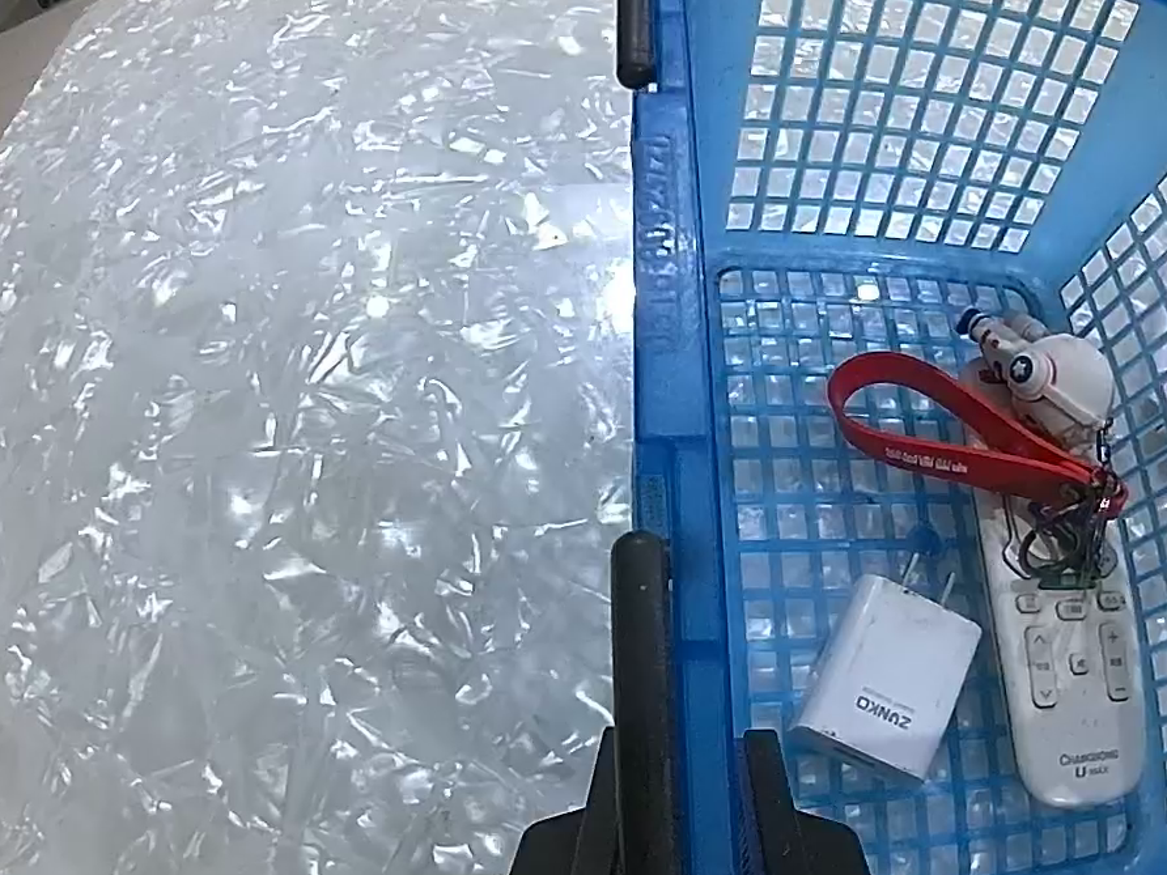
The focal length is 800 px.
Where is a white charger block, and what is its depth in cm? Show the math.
Position in the image: (888, 696)
Opposite edges: (855, 760), (924, 597)
Span in the image = sqrt((924 - 855)^2 + (760 - 597)^2) = 177 px
True span: about 4.7 cm
Distance from the camera = focal length * true span / span in the image = 800 * 4.7 / 177 = 21.2 cm
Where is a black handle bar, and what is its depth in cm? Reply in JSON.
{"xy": [646, 676], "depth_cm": 9.1}
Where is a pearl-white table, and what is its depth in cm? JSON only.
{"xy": [221, 415], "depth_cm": 23.9}
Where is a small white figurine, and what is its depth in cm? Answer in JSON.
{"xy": [1045, 376], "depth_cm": 20.8}
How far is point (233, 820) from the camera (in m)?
0.20
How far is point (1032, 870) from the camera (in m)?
0.21
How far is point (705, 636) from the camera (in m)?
0.10
